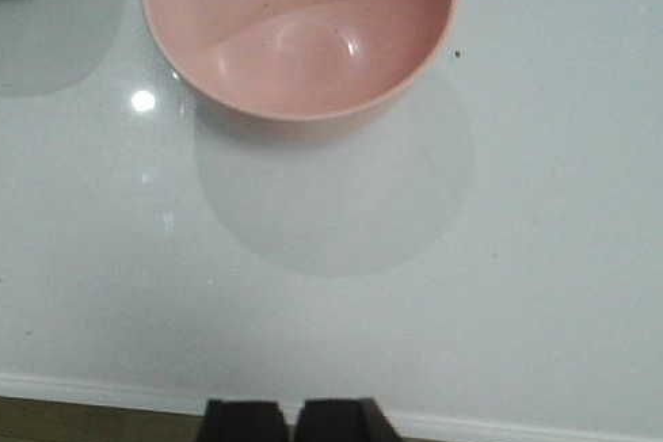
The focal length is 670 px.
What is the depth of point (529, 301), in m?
0.305
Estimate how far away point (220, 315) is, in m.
0.302
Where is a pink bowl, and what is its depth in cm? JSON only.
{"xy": [300, 48], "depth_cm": 33.1}
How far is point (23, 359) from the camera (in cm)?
29.5
